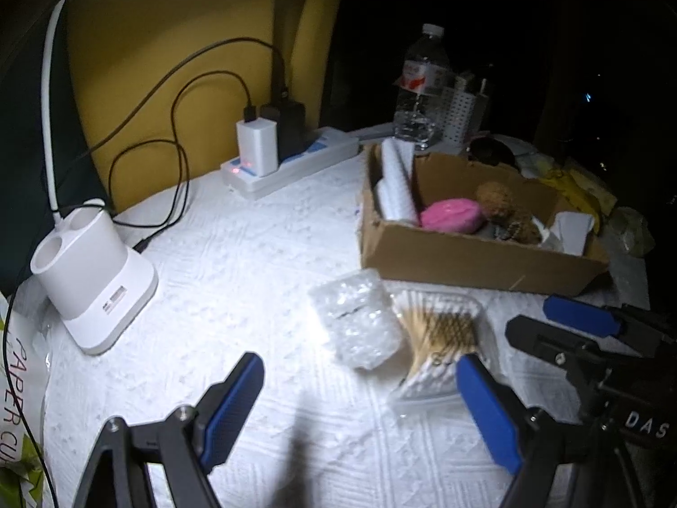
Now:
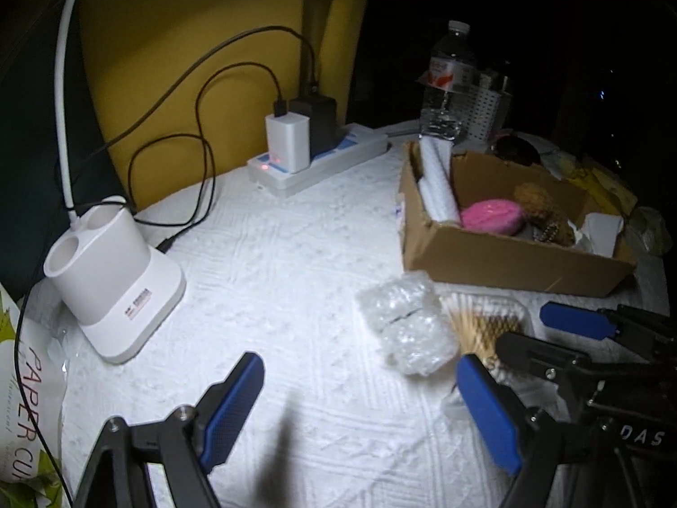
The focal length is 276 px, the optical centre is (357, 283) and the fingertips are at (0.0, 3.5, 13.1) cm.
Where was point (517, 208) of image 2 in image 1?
[475, 207]
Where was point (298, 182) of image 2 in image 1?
[267, 185]
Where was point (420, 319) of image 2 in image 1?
[365, 315]
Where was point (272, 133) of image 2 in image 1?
[242, 138]
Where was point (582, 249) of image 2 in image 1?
[549, 248]
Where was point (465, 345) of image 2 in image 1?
[414, 341]
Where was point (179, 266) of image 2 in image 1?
[152, 265]
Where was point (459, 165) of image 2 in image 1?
[422, 166]
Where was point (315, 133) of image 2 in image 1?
[284, 138]
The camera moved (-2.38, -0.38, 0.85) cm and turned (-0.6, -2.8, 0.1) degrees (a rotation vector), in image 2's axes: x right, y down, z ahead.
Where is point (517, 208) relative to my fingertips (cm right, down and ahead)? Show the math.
Same point in image 1: (475, 207)
Lens distortion: too large to triangulate
Depth by eye ≈ 19.4 cm
Right of the camera ≈ 13.1 cm
Down from the camera ≈ -6.2 cm
Offset = (right, down, depth) − fingertips = (13.1, -6.2, 19.4) − (0.0, 3.5, 13.1) = (13.1, -9.7, 6.3) cm
Would the fingertips close on that exact spot? no
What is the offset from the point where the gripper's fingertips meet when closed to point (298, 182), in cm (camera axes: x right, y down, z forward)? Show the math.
Same point in image 1: (267, 185)
Lens distortion: too large to triangulate
Depth by eye ≈ 27.6 cm
Right of the camera ≈ -6.3 cm
Down from the camera ≈ -10.8 cm
Offset = (right, down, depth) − fingertips = (-6.3, -10.8, 27.6) − (0.0, 3.5, 13.1) = (-6.3, -14.3, 14.5) cm
Would the fingertips close on that exact spot? no
